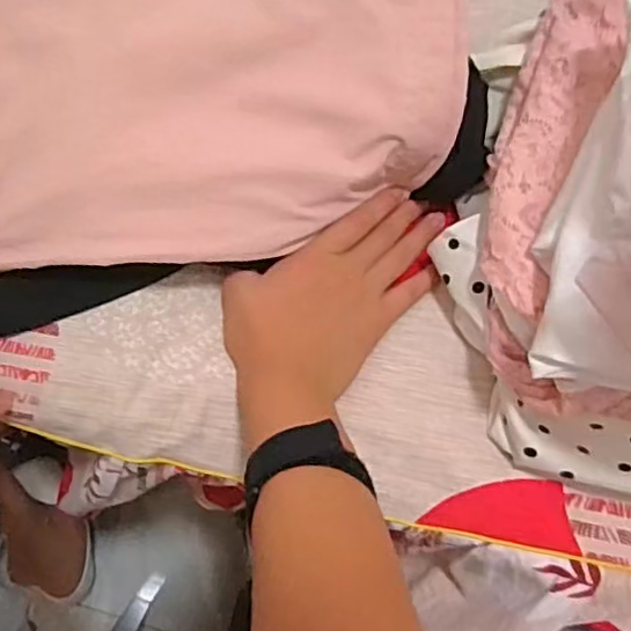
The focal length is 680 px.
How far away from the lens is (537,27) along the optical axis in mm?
481

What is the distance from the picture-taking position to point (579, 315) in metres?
0.382

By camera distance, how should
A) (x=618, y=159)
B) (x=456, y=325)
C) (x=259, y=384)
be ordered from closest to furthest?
(x=618, y=159), (x=259, y=384), (x=456, y=325)

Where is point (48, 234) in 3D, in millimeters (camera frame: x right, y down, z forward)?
(-180, -54, 430)

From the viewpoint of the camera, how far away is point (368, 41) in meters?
0.441

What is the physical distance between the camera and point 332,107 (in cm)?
43.8

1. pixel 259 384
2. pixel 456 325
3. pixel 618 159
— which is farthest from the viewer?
pixel 456 325

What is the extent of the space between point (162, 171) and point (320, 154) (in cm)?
10.3

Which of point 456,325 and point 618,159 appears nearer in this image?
point 618,159

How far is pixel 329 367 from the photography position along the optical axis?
1.474 ft

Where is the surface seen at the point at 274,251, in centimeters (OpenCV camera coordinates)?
(-3.0, -4.3, 44.8)

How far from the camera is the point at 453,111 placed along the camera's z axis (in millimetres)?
443

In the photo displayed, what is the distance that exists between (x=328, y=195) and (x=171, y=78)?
0.128 meters

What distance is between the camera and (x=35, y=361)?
1.500ft

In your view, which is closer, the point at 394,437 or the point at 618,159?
the point at 618,159

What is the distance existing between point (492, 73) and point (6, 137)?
34.1 centimetres

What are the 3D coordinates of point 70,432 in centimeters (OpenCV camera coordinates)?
(-17.9, 8.4, 47.2)

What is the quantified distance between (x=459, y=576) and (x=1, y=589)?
333mm

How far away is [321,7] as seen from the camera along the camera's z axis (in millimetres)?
441

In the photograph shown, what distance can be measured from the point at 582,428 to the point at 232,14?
0.351m

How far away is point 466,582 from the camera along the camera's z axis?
53.4cm

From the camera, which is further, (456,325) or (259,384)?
(456,325)

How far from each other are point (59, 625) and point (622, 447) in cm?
71.3
